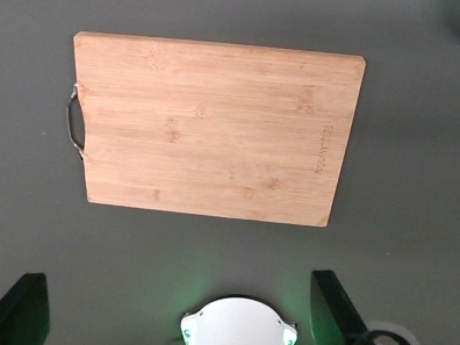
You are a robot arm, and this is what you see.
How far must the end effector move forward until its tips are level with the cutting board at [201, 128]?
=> Along the gripper's pointing direction, the cutting board at [201, 128] lies ahead of the fingertips by 0.394 m.
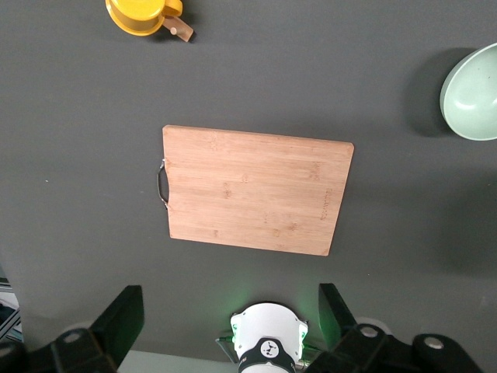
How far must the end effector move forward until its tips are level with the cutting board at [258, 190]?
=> Along the gripper's pointing direction, the cutting board at [258, 190] lies ahead of the fingertips by 0.401 m.
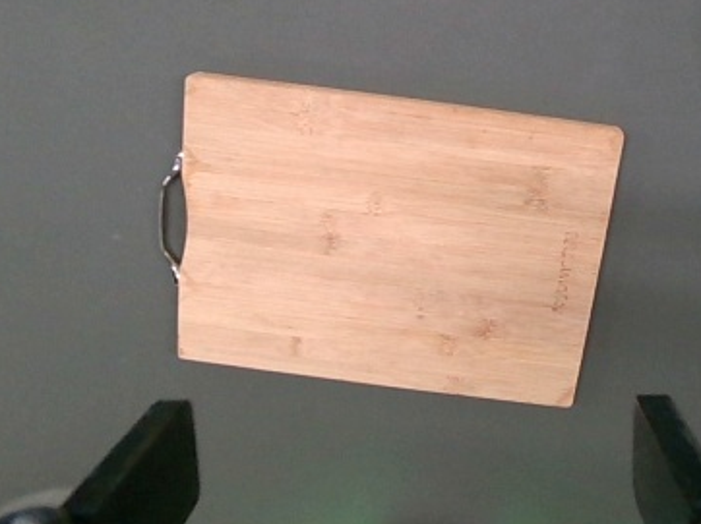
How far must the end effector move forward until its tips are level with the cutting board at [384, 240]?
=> Along the gripper's pointing direction, the cutting board at [384, 240] lies ahead of the fingertips by 0.421 m.
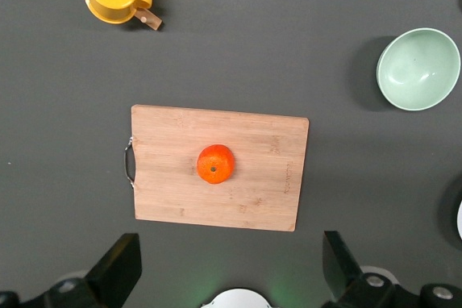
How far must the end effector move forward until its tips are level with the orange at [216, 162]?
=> Along the gripper's pointing direction, the orange at [216, 162] lies ahead of the fingertips by 0.381 m.
